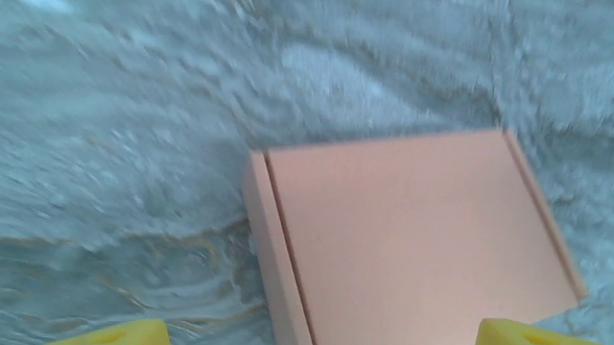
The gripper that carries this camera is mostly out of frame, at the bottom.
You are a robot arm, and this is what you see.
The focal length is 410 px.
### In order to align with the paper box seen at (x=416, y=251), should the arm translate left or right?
Right.

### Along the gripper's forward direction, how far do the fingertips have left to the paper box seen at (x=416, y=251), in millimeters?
85 mm.

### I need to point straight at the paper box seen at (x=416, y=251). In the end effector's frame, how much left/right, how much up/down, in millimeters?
Right: 42 mm, then down: 33 mm.

